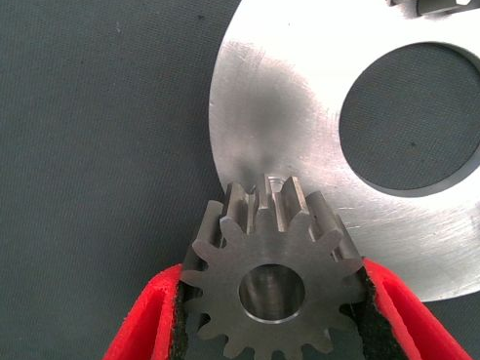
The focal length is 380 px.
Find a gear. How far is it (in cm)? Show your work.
Position in the image: (279, 255)
Opposite edges: (181, 276), (361, 265)
Size in the image = sqrt((361 - 181)**2 + (276 - 265)**2) = 180 px
Physical size ~ 4.0 cm
Distance = focal length * physical size / size in the image = 380 * 4.0 / 180 = 8.4 cm
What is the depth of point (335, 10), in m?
0.115
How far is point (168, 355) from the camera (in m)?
0.068
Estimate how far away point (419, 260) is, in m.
0.140
